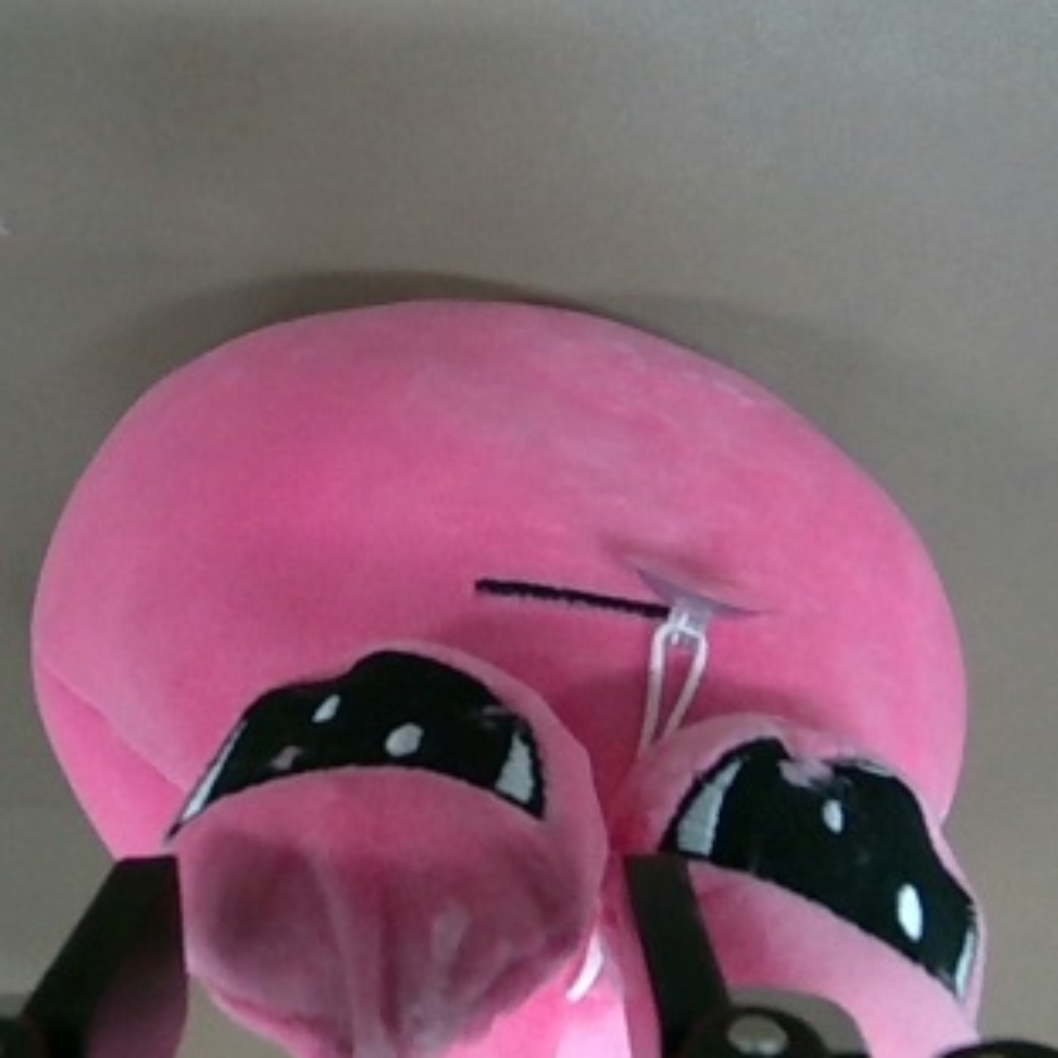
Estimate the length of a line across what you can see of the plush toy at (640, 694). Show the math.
Physical span ≈ 16.5 cm
Edges: (73, 785), (954, 644)
Span in pixels = √((954 - 73)² + (785 - 644)²) = 892 px
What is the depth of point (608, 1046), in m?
0.20
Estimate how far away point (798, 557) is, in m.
0.22
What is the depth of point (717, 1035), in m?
0.11
